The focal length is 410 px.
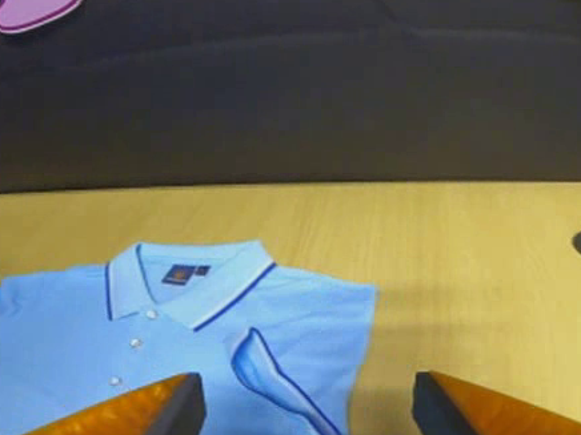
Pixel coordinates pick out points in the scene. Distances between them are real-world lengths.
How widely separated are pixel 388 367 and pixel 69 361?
0.907 feet

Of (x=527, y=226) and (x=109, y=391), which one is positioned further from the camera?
(x=527, y=226)

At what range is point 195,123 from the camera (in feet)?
1.41

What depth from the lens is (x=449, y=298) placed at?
0.31 meters

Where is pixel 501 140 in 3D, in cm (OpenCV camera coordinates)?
(23.1, -10.0, 39.2)

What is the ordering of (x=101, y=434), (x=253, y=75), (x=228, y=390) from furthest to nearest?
(x=253, y=75) → (x=228, y=390) → (x=101, y=434)

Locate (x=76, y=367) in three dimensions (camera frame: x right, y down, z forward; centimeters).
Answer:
(-19.2, 14.8, 29.6)

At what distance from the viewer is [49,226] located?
495 mm

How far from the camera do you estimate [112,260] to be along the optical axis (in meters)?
0.41

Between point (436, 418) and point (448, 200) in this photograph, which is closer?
point (436, 418)

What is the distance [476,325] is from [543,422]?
21.5cm

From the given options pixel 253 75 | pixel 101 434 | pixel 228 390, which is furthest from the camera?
pixel 253 75

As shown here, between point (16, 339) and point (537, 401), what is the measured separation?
0.48 m

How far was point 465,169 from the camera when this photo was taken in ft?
1.43

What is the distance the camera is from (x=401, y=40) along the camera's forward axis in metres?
0.32

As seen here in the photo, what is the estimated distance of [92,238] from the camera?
0.46m

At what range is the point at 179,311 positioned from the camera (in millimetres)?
342

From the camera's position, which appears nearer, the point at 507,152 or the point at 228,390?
the point at 228,390

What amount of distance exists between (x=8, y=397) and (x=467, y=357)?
1.325 feet

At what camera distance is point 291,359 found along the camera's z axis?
0.940 ft

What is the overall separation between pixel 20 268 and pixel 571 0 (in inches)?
27.60

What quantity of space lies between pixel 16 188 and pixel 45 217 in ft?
0.42

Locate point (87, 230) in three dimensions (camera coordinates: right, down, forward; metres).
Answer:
(-0.264, 0.016, 0.475)
